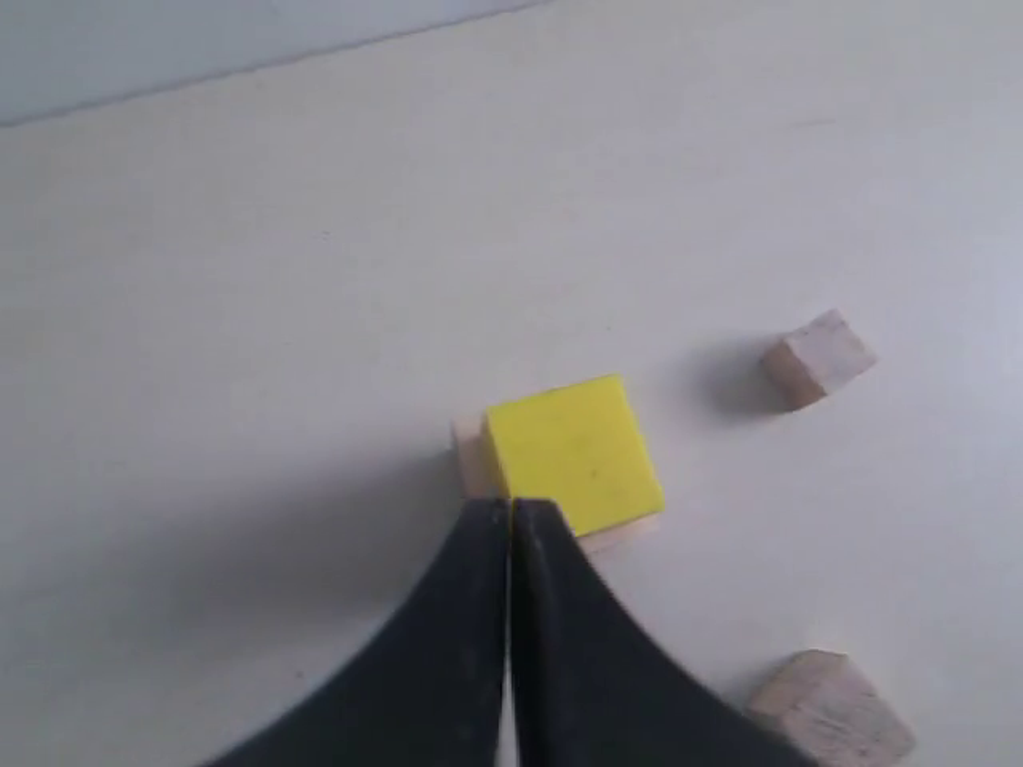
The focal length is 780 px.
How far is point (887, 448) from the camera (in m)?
0.472
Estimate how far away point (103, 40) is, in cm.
45.7
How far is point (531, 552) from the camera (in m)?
0.097
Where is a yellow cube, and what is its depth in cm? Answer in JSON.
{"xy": [566, 446], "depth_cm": 32.1}
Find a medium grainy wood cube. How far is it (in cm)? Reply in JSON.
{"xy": [822, 355], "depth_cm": 44.7}
